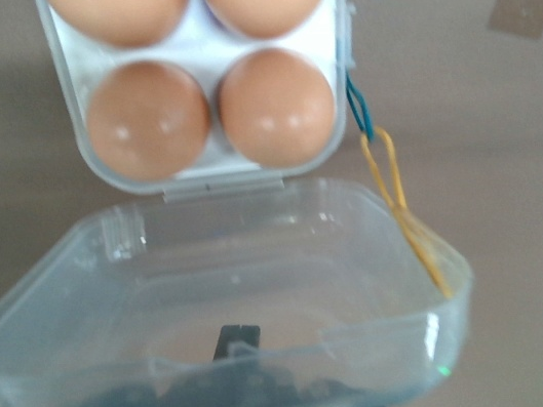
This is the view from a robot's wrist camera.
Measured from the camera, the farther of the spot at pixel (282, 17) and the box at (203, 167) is the box at (203, 167).
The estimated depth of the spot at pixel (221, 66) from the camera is 14.1 centimetres.
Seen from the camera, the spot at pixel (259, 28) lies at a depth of 12.5 centimetres.
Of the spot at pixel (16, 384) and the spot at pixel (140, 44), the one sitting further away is the spot at pixel (140, 44).
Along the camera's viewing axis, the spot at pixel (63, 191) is 19.0 centimetres out.
